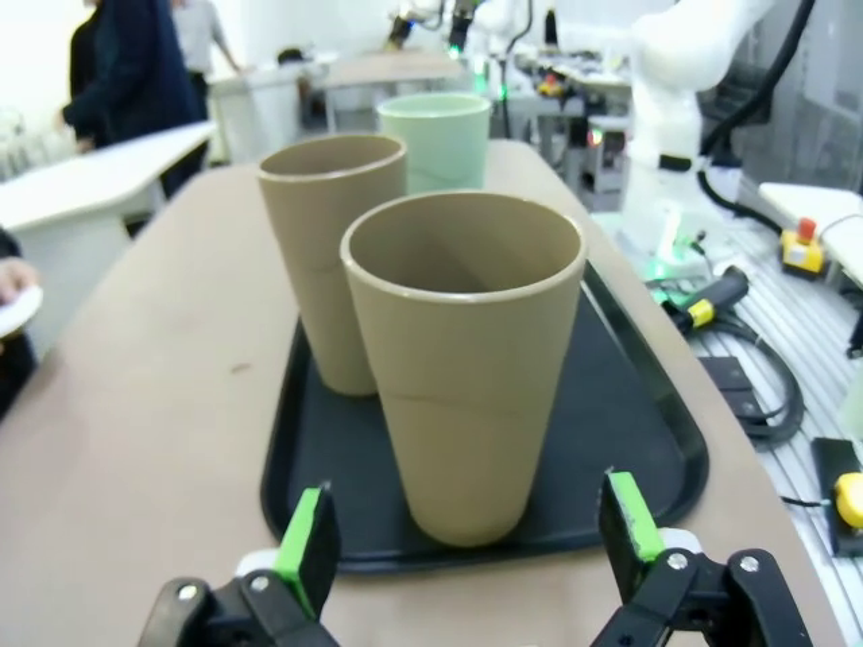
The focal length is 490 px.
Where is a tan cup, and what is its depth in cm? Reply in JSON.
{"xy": [465, 276], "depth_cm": 22.5}
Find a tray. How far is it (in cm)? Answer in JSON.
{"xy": [331, 438], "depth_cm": 30.4}
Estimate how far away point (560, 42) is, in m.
2.003
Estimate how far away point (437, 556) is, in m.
0.234
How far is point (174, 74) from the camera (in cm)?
129.8
